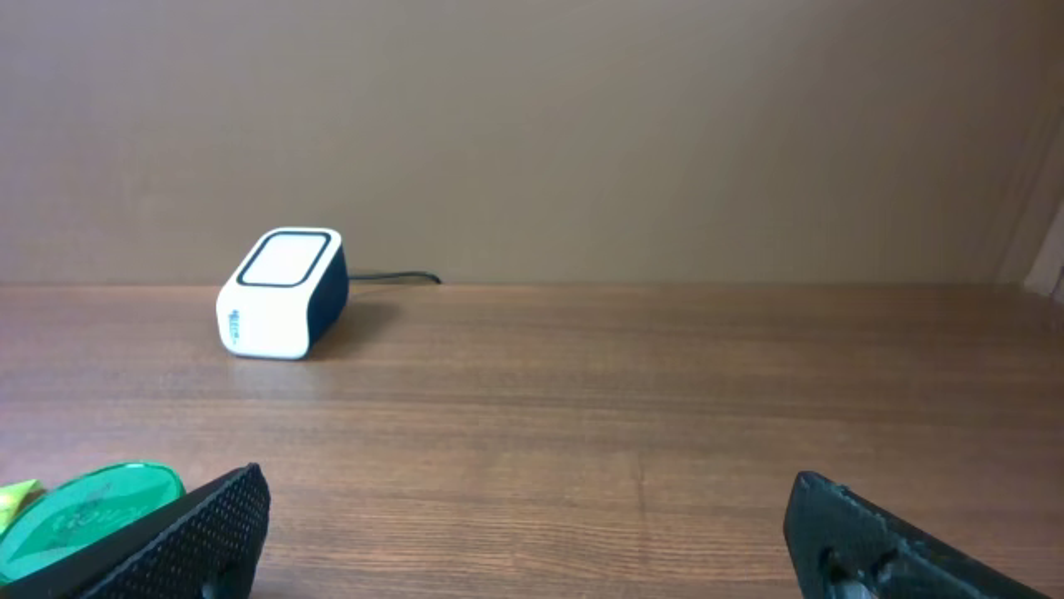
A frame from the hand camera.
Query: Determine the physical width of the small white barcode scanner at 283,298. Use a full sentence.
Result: For the small white barcode scanner at 283,298, the width is 11.6 centimetres.
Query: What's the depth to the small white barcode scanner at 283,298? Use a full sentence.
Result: The distance between the lens and the small white barcode scanner at 283,298 is 47.8 centimetres.
